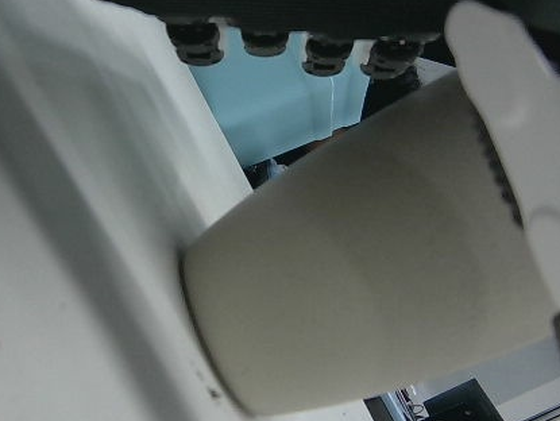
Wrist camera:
Between the spot at (300, 398) and the cup located at (373, 267), what's the distance (inches)?
Answer:
The segment joining the spot at (300, 398) and the cup located at (373, 267) has a length of 1.7 in.
What distance separates the cup located at (373, 267) from the camera (inches)?
Answer:
Looking through the camera, the cup located at (373, 267) is about 5.4 in away.
For the spot at (142, 240) and the spot at (217, 188), whose distance to the camera is larger?
Answer:
Of the spot at (142, 240) and the spot at (217, 188), the one sitting further away is the spot at (217, 188).
depth from camera for the spot at (288, 339)
Measure in inches.
Answer:
The photo places the spot at (288, 339) at a depth of 5.9 in.
